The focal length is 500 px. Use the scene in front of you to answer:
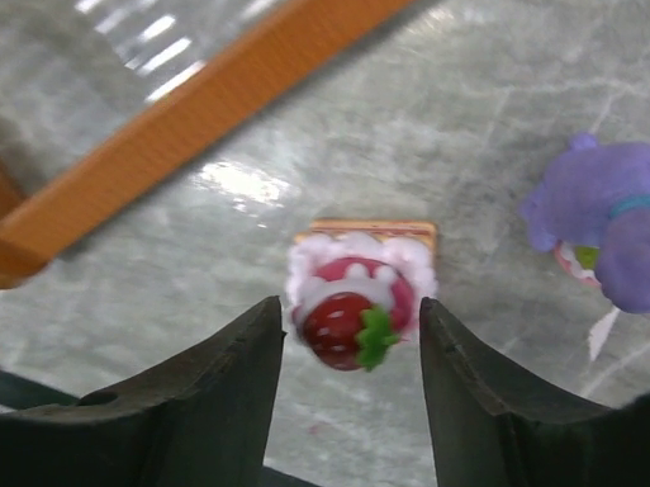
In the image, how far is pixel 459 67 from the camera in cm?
16.9

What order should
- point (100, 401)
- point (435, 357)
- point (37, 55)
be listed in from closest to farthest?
point (100, 401), point (435, 357), point (37, 55)

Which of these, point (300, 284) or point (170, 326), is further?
point (170, 326)

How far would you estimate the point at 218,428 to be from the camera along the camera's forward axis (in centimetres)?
8.9

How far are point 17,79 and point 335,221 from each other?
0.459 feet

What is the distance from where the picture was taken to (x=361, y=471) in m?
0.22

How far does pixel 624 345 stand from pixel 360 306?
0.11m

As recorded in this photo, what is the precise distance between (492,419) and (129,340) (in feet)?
0.67

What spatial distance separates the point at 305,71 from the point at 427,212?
0.07 m

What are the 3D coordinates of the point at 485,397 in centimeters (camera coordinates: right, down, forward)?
(2.5, 2.4, 7.4)

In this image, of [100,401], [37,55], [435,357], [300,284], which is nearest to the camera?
[100,401]

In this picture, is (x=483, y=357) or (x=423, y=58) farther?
(x=423, y=58)

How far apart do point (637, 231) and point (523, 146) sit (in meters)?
0.07

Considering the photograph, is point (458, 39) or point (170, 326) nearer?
point (458, 39)

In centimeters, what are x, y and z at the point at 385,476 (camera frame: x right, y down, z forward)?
(2.8, 10.5, 22.0)

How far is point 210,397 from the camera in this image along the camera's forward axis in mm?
85

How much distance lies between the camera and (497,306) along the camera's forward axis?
0.19 metres

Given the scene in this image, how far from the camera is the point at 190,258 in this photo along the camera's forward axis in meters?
0.21

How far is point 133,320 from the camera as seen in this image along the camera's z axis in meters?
0.23

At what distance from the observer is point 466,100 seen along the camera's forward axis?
0.17 meters

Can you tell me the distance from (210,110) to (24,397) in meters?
0.19

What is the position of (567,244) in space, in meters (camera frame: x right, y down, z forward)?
(0.082, 0.000, 0.161)

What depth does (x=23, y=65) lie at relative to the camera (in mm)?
206
